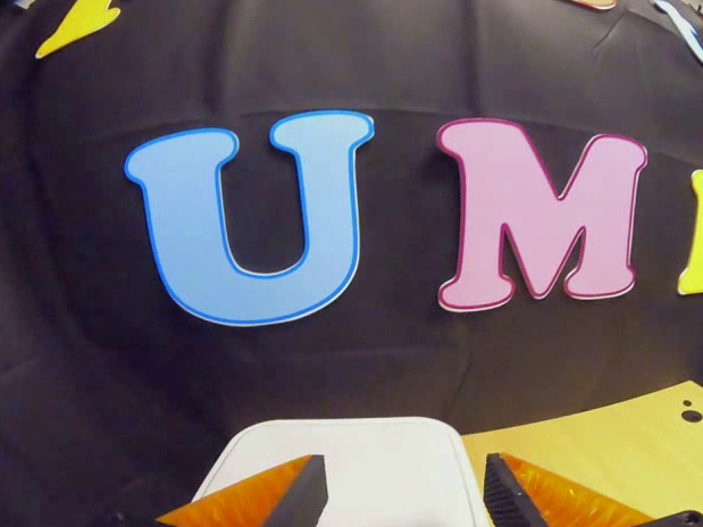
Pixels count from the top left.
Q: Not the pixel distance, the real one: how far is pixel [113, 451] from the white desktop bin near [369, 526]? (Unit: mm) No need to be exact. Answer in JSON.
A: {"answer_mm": 665}
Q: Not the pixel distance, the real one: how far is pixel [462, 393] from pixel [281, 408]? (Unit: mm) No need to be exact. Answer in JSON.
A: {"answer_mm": 317}
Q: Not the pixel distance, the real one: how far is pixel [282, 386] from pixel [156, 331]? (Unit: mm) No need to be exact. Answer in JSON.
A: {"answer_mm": 228}
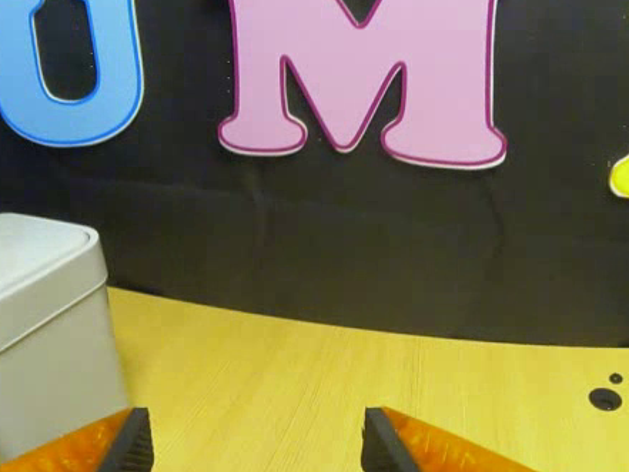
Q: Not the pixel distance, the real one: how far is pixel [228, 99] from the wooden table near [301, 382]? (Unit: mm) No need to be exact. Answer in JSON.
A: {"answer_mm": 427}
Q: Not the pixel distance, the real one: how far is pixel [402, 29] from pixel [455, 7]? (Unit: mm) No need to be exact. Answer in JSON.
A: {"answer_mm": 68}
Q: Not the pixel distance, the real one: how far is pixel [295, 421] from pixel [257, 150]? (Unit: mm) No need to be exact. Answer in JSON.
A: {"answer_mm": 384}
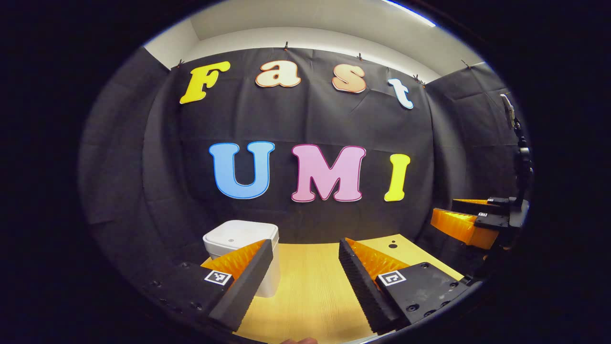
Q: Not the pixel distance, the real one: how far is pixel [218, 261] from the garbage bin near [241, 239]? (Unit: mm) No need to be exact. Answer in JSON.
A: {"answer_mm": 335}
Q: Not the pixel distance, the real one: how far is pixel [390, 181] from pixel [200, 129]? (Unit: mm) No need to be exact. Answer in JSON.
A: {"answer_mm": 1080}
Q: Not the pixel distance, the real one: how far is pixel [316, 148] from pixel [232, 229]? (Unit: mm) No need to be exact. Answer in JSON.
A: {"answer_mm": 527}
